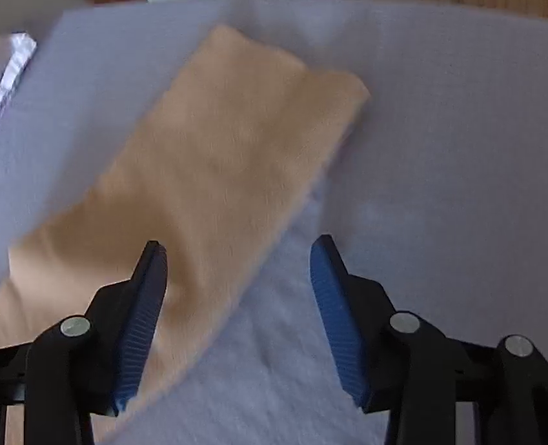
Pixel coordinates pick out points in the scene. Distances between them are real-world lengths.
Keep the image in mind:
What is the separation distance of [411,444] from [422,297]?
0.089 meters

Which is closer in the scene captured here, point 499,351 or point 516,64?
point 499,351

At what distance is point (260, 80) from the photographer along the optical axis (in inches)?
7.49

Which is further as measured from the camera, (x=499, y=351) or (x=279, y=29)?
(x=279, y=29)

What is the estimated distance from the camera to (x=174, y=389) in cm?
16.7

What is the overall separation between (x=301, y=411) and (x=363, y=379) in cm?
7.9

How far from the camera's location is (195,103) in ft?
0.671

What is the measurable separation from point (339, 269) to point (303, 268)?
0.187ft

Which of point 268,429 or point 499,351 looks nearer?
point 499,351

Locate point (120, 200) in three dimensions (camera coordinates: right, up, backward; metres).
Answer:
(-0.085, 0.011, -0.210)

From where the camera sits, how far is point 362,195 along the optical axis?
15.8 cm

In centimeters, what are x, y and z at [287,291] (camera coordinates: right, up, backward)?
(0.6, -2.8, -16.1)

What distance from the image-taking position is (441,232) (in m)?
0.140

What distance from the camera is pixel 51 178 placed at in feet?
0.845

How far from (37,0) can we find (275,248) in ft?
1.459

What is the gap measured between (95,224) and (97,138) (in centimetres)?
6.8

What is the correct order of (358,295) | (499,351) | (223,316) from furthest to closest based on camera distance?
(223,316)
(358,295)
(499,351)

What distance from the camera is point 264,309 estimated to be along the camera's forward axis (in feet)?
0.533

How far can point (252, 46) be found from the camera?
0.198 metres

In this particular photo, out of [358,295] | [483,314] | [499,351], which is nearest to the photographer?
[499,351]

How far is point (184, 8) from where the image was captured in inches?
9.71

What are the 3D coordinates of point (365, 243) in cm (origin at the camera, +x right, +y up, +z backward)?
(3.5, -0.9, -15.2)
